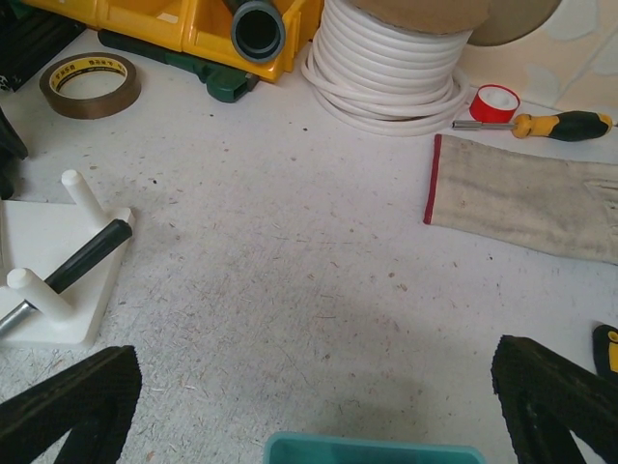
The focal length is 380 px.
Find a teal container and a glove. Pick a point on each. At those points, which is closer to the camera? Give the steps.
Teal container: at (286, 449), depth ≈ 19.5 cm
Glove: at (554, 207), depth ≈ 34.7 cm
Comparison: 19.5 < 34.7
Answer: teal container
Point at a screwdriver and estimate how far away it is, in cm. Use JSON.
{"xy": [572, 126], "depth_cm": 41.9}
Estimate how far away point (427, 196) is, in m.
0.373
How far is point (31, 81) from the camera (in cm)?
42.9
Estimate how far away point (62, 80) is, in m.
0.420
